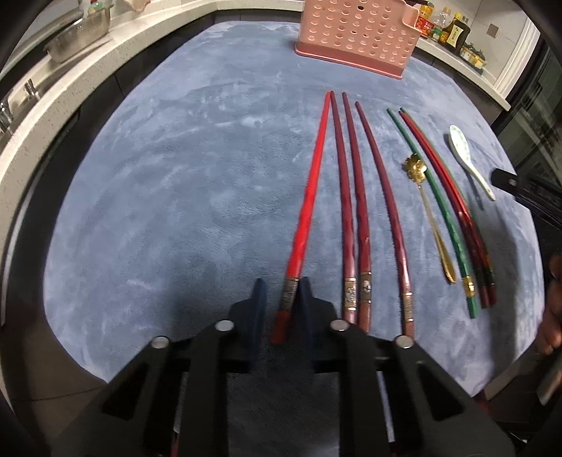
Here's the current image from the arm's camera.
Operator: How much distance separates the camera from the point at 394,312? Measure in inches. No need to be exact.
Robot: 5 inches
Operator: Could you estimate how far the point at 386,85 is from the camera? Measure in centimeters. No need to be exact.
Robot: 24 centimeters
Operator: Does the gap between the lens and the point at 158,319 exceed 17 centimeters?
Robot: nope
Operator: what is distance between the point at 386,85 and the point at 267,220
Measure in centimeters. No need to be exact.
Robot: 28 centimeters
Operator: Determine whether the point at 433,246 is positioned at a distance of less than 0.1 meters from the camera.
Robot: nope
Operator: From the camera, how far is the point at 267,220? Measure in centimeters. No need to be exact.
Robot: 14 centimeters
